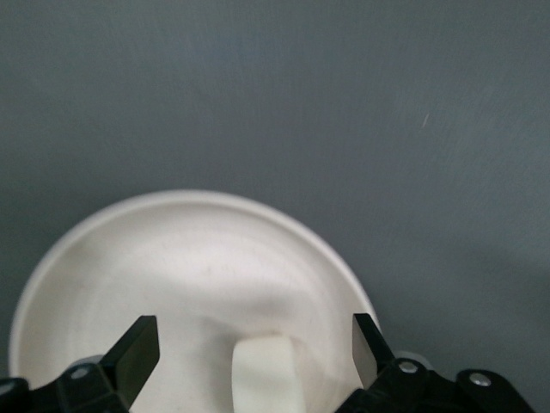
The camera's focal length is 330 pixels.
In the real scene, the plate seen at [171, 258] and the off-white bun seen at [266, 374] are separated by 82 mm, point to point.
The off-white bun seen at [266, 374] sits 176 mm from the camera.
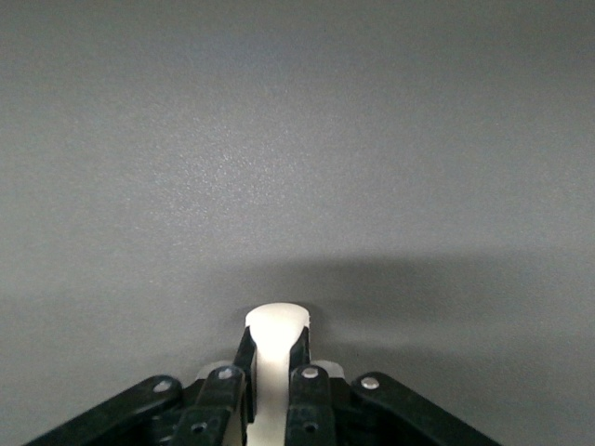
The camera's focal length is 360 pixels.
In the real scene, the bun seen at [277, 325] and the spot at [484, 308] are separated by 101 mm, point to point.
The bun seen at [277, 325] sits 146 mm from the camera.
